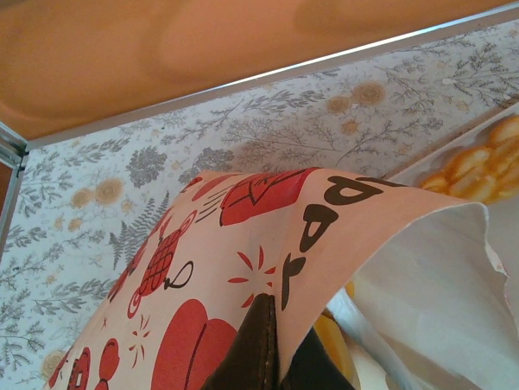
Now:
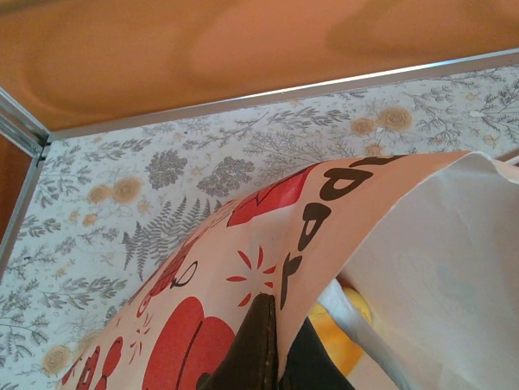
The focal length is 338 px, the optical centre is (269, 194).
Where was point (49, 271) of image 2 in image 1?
[39, 279]
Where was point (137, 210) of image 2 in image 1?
[121, 210]
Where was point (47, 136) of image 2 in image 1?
[24, 145]
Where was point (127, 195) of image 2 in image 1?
[110, 196]
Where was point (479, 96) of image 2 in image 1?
[450, 63]
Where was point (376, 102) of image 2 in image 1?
[350, 79]
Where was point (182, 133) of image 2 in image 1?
[159, 129]
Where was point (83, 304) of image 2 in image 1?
[76, 308]
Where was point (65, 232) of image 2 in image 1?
[51, 239]
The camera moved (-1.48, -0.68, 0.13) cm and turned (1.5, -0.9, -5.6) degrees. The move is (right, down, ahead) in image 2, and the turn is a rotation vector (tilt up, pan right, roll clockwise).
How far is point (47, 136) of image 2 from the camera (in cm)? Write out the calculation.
Match in image 1: (24, 145)
Lens distortion: small
Corrected for the turn = (24, 145) rotated by (-1.5, 0.9, 5.6) degrees = (38, 131)
Shift in x = 38 - 47 = -9 px, too small to triangulate
Depth by eye ≈ 56.1 cm
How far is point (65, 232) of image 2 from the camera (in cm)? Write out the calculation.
Match in image 1: (51, 239)
Lens distortion: small
Corrected for the turn = (51, 239) rotated by (-1.5, 0.9, 5.6) degrees = (54, 226)
Shift in x = 54 - 65 = -11 px
Pixels from centre = 54 - 269 = -215 px
Depth = (focal length × move right - pixels from centre × move ahead) / shift = (338 × (-1.48) - (-215) × 0.13) / (-11) = (-500.24 - (-27.95)) / (-11) = -472.29 / (-11) = 42.9 cm
